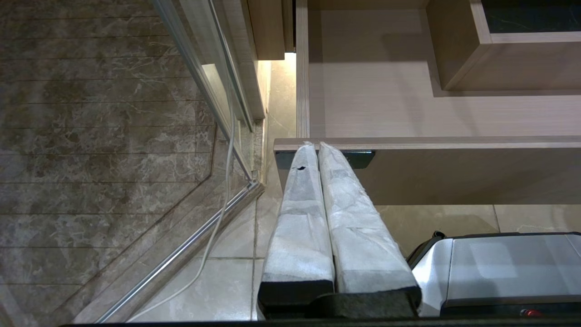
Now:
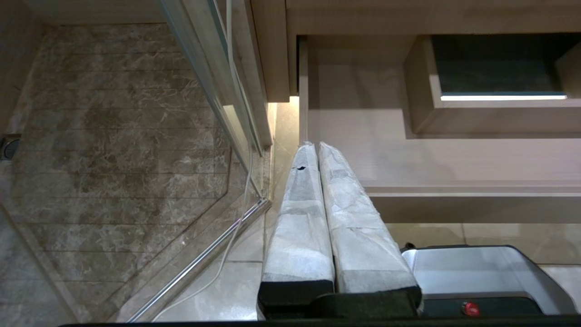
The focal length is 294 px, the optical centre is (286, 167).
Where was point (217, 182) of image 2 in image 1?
[198, 163]
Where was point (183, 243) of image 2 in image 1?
[156, 236]
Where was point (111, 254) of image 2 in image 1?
[68, 250]
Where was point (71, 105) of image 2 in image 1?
[28, 76]
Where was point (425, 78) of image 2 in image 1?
[463, 10]
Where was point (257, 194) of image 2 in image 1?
[246, 176]
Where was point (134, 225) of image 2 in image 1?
[97, 214]
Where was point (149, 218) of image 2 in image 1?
[115, 206]
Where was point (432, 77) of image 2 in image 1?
[474, 7]
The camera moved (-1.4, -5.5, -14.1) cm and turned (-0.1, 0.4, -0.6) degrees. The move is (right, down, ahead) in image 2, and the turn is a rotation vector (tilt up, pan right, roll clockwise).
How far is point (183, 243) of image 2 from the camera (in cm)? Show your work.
Same point in image 1: (156, 236)
Lens distortion: small
Without the rotation = (156, 236) rotated by (0.1, -0.4, 0.6) degrees = (153, 234)
Shift in x = 153 − 183 = -30 px
Pixels from centre = 153 − 286 = -133 px
Depth = (focal length × move right − pixels from centre × move ahead) / shift = (294 × (-1.4) − (-133) × (-14.1)) / (-30) = (-411.6 − 1875.3) / (-30) = -2286.9 / (-30) = 76.2 cm
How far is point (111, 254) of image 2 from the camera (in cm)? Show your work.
Same point in image 1: (68, 250)
Lens distortion: small
Without the rotation = (68, 250) rotated by (0.1, -0.4, 0.6) degrees = (64, 248)
Shift in x = 64 − 111 = -47 px
Pixels from centre = 64 − 286 = -222 px
Depth = (focal length × move right − pixels from centre × move ahead) / shift = (294 × (-1.4) − (-222) × (-14.1)) / (-47) = (-411.6 − 3130.2) / (-47) = -3541.8 / (-47) = 75.4 cm
